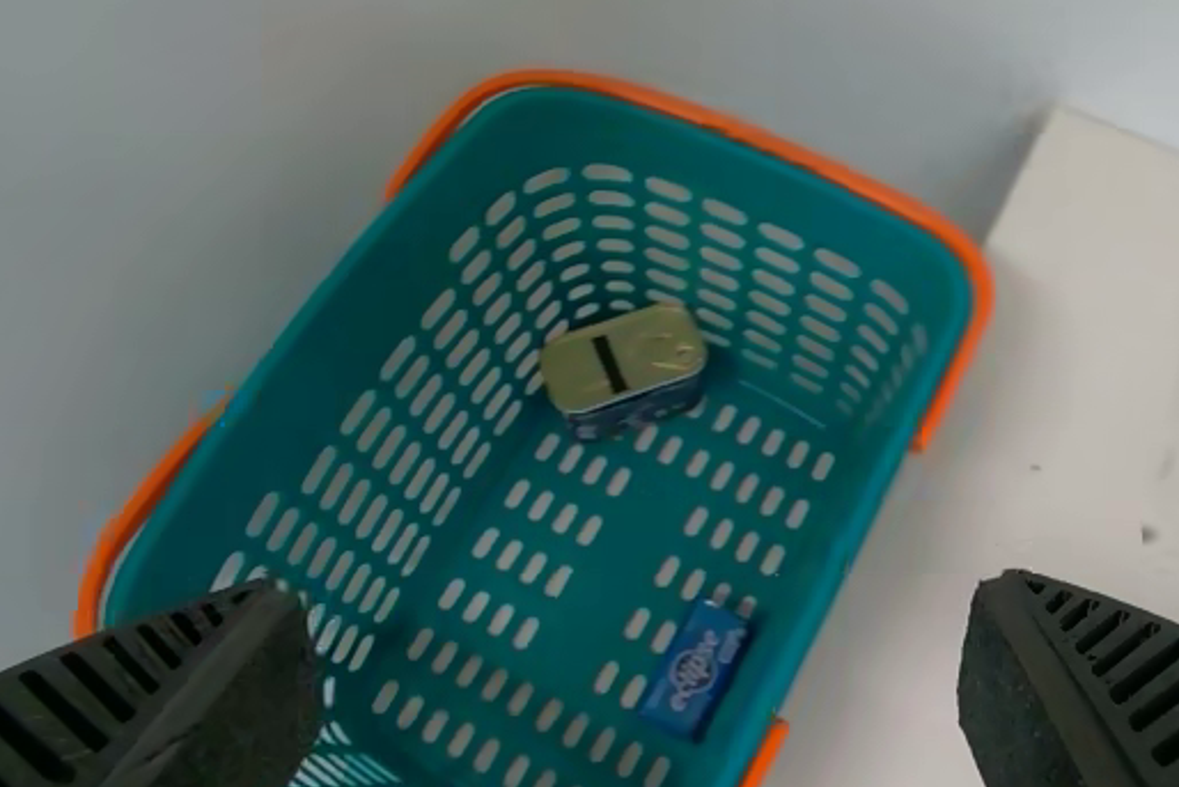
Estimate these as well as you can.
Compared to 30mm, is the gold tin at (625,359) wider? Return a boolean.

True

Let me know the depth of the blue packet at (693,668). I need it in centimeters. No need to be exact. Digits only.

51

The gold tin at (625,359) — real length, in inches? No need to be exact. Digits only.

4

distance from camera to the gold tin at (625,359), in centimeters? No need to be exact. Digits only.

56

